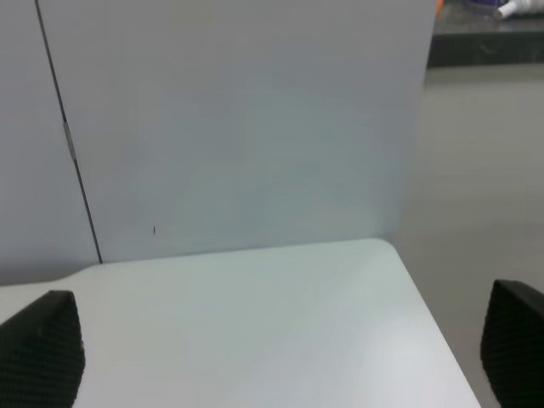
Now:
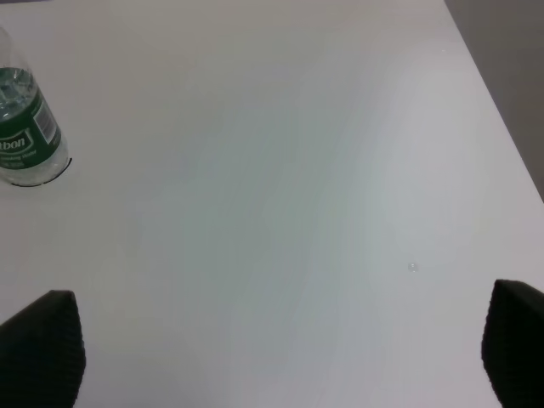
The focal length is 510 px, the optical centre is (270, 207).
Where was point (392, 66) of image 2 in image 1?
[365, 342]
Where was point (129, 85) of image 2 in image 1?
[116, 375]
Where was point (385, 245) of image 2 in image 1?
out of view
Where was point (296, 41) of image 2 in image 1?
[275, 316]
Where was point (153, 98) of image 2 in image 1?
[138, 389]
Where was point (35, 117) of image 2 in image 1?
out of view
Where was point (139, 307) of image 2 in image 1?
out of view
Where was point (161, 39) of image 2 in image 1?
[149, 320]
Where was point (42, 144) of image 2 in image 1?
out of view
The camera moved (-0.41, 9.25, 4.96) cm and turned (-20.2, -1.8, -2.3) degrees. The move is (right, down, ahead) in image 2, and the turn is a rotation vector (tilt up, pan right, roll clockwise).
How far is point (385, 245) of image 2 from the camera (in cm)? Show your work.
In image 1: out of view, so can't triangulate
Depth ~ 39.5 cm
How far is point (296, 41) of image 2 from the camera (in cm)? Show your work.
In image 1: (275, 316)
Lens distortion: small
With the camera's turn undone = (275, 316) rotated by (20.2, 1.8, 2.3) degrees = (290, 135)
Disparity in y = 135 - 41 = 94 px
Pixels from centre = 135 - 207 = -72 px
Depth = (focal length * move down - pixels from centre * move ahead) / disparity = (510 * 9.25 - (-72) * 4.96) / 94 = (4717.5 - (-357.12)) / 94 = 5074.62 / 94 = 54.0 cm
